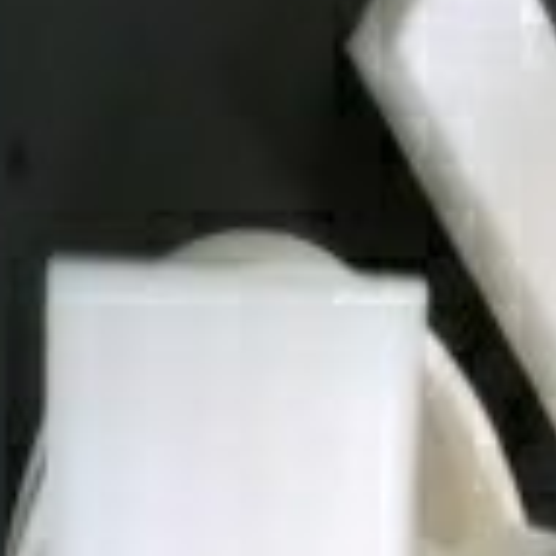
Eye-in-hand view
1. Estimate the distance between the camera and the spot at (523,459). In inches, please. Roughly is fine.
8 inches
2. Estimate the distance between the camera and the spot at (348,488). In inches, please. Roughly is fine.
3 inches
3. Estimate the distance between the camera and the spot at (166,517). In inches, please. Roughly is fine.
3 inches
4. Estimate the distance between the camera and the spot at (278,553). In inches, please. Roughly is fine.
3 inches
